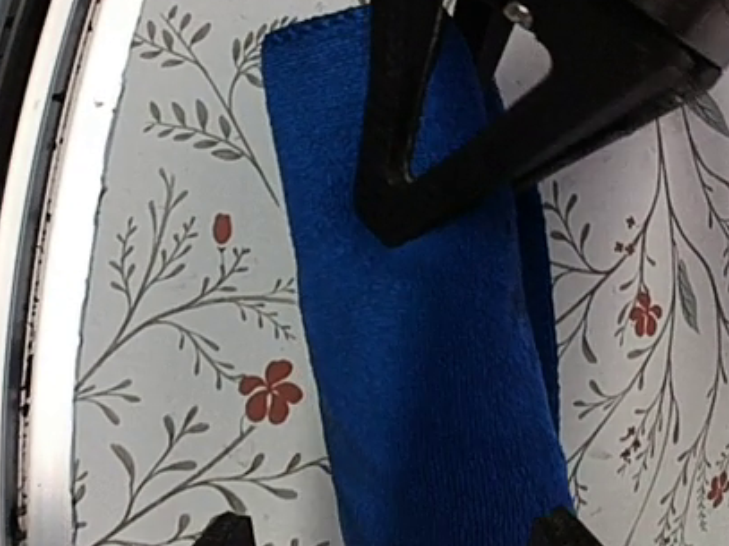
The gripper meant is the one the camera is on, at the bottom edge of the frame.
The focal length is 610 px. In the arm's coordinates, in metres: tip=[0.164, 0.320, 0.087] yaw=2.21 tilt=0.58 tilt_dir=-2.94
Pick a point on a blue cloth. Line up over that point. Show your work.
Blue cloth: pixel (430, 339)
Going straight down, the gripper lands at: (331, 451)
Error right in the image ≈ 0.019 m
Error up in the image ≈ 0.031 m
Image right, in the arm's axes = (cos(yaw), sin(yaw)) = (cos(2.21), sin(2.21)) = (-0.597, 0.803)
Image up, in the arm's axes = (-sin(yaw), cos(yaw)) = (-0.803, -0.597)
Move = error right * image right + error up * image up = 0.019 * (-0.597, 0.803) + 0.031 * (-0.803, -0.597) = (-0.036, -0.003) m
New position = tip + move = (0.164, 0.320) + (-0.036, -0.003) = (0.128, 0.317) m
Length of the move = sqrt((-0.036)^2 + (-0.003)^2) = 0.036 m
Already lined up (within 0.02 m)? 0.036 >= 0.02, so no
